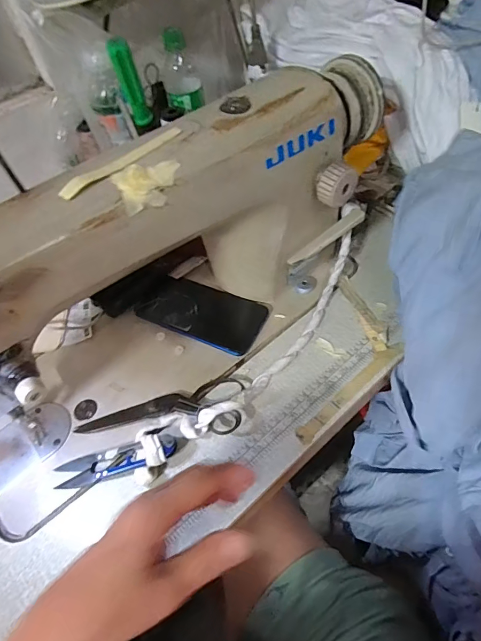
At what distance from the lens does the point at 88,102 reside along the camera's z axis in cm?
52.5

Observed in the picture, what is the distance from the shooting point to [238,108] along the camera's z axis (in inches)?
13.82

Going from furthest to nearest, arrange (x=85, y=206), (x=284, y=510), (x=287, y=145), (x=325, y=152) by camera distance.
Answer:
(x=284, y=510) → (x=325, y=152) → (x=287, y=145) → (x=85, y=206)

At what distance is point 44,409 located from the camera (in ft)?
1.436

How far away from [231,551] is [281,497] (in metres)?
0.329

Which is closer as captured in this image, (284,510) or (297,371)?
(297,371)

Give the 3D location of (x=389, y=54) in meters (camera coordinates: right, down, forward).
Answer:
(0.187, -0.332, 0.508)

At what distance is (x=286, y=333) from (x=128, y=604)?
0.311m

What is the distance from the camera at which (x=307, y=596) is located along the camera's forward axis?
443 mm

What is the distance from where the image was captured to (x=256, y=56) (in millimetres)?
566

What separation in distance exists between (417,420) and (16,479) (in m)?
0.390

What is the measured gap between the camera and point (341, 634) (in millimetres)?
411

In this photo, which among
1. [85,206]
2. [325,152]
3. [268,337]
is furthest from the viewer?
[268,337]

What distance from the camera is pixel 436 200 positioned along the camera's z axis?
0.382m

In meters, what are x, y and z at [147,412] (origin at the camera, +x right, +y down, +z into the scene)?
(-0.096, 0.095, 0.419)

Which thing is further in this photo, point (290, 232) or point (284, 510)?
point (284, 510)

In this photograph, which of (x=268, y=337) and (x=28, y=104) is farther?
(x=28, y=104)

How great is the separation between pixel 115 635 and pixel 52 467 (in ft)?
0.748

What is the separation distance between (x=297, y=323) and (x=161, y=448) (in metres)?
0.206

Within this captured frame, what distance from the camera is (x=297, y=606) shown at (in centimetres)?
43.6

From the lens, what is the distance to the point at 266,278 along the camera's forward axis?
1.524 ft

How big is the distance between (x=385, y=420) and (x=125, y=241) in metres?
0.368

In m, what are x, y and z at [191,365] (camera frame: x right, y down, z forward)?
(-0.055, 0.049, 0.450)
